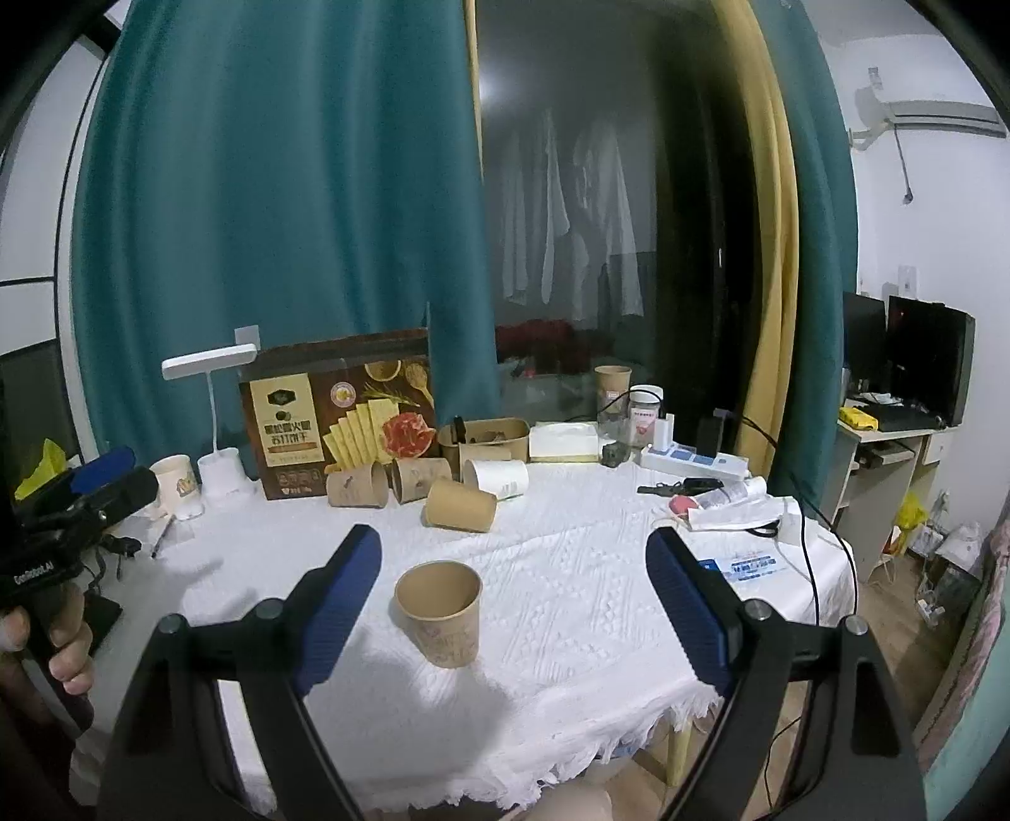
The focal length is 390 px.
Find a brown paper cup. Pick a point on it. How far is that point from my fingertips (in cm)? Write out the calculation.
Where the fingertips would meet: at (513, 529), depth ~ 12.9 cm
Brown paper cup: at (454, 506), depth ~ 50.1 cm
Forward = object depth - fingertip depth = 50.1 - 12.9 = 37.2 cm
Right of the fingertips ~ -7.6 cm
Down from the fingertips ~ 7.4 cm
Total distance = sqrt(forward**2 + right**2 + down**2) = sqrt(37.2**2 + (-7.6)**2 + 7.4**2) = 38.7 cm
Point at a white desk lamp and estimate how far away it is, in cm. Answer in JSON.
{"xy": [222, 474], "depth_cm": 57.1}
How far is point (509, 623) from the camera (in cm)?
35.8
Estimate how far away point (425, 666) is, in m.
0.302
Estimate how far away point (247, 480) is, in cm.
62.6
